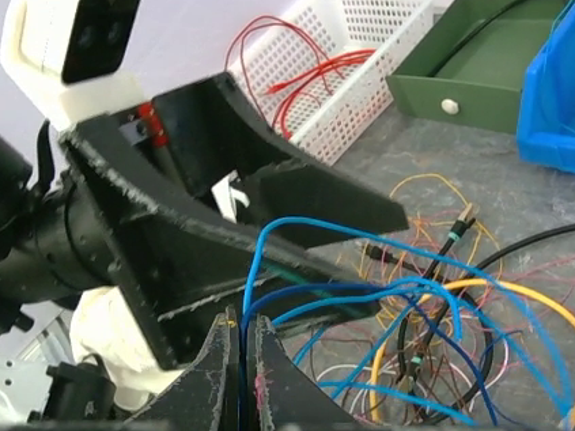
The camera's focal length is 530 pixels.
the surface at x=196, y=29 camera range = 79.6cm.
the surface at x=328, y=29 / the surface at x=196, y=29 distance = 22.9cm.
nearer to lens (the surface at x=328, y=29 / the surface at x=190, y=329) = The surface at x=190, y=329.
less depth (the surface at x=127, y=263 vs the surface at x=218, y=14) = The surface at x=127, y=263.
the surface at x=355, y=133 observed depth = 73.2cm.
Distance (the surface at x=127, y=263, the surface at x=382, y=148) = 56.7cm.
